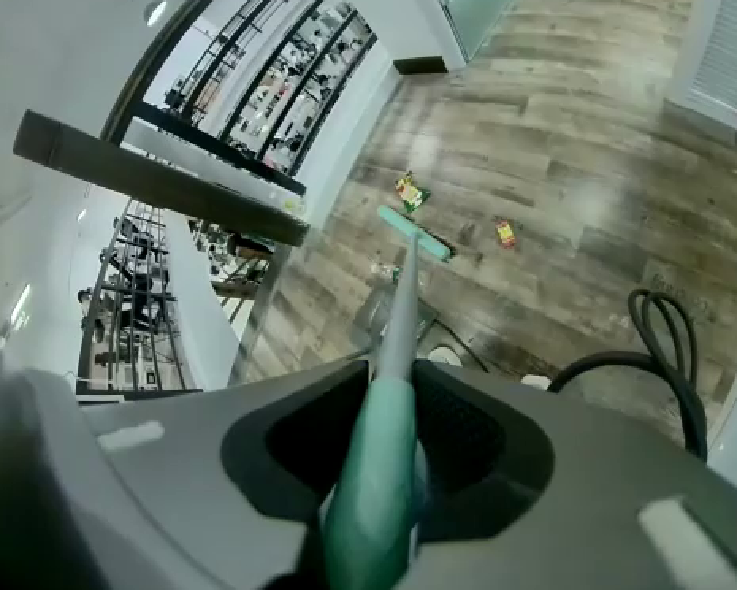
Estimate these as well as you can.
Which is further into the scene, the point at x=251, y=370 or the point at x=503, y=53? point at x=251, y=370
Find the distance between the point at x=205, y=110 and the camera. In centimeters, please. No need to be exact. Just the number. 437
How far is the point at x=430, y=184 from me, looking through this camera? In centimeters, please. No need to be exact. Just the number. 85
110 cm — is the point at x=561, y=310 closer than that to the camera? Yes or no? Yes.
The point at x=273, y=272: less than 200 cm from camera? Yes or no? Yes.
